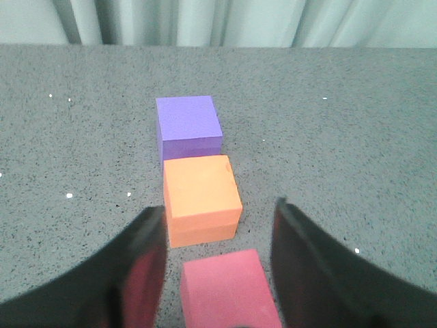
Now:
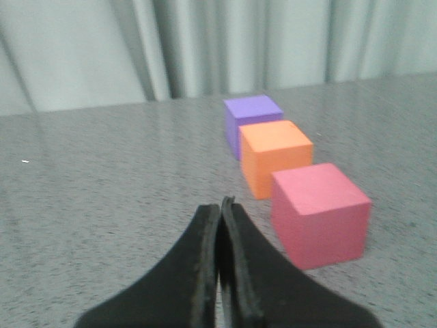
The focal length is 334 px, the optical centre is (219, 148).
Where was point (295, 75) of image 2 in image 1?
[258, 32]
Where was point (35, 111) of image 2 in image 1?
out of view
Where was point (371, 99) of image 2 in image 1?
[334, 87]
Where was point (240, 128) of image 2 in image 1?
[165, 163]
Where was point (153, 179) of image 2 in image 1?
[54, 198]
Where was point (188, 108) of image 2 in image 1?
[119, 66]
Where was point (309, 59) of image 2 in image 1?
[278, 17]
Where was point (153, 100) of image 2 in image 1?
[76, 42]
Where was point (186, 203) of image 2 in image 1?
[87, 246]
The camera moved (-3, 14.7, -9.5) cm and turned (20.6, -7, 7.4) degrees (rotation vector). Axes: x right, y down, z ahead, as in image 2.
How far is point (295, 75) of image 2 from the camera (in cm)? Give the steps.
Same point in image 1: (258, 32)
Lens distortion: small
With the camera's turn undone = (258, 32) rotated by (-20.6, 7, -7.4) degrees = (290, 149)
Shift in y = 149 − 75 = 74 px
Pixels from centre = 149 − 148 = 1 px
Depth = (focal length × move down − pixels from centre × move ahead) / shift = (334 × 14.7 − 1 × (-9.5)) / 74 = (4909.8 − (-9.5)) / 74 = 4919.3 / 74 = 66.5 cm
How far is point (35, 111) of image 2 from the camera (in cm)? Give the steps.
Same point in image 1: out of view, so can't triangulate
Depth ≈ 60.5 cm
